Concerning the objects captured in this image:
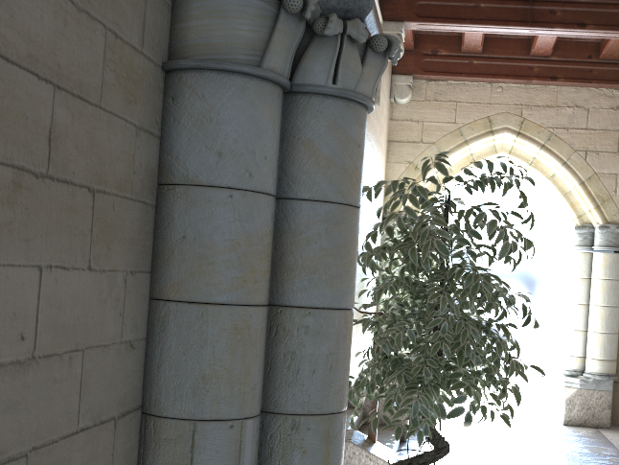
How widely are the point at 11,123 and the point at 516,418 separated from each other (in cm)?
679

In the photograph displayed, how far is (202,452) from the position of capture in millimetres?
1684

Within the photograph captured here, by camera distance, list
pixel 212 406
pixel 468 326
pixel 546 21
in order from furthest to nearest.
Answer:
pixel 546 21 → pixel 468 326 → pixel 212 406

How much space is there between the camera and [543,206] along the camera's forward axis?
9.10 m

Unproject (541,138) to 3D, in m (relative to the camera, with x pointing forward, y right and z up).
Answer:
(7.32, 2.03, 0.82)

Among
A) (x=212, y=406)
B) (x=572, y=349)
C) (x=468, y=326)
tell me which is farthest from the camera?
(x=572, y=349)

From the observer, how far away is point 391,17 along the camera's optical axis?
5.95 m

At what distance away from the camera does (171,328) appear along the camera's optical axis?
5.60 feet

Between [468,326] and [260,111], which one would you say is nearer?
[260,111]

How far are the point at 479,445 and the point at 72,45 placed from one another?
5203 mm

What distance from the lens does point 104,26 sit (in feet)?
4.85

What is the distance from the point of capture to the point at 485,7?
586 cm

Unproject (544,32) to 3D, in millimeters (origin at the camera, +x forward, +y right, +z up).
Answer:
(5862, 1633, 1390)

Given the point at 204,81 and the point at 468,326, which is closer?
the point at 204,81

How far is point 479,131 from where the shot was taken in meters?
7.41

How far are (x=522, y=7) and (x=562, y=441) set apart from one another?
3.22 m

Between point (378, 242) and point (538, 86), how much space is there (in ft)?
6.48

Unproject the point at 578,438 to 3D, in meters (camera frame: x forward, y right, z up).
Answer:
(6.48, 2.12, -1.62)

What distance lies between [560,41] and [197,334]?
6.28m

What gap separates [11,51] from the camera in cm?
119

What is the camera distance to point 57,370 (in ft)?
4.48

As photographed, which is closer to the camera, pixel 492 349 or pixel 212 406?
pixel 212 406

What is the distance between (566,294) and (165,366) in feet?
26.0
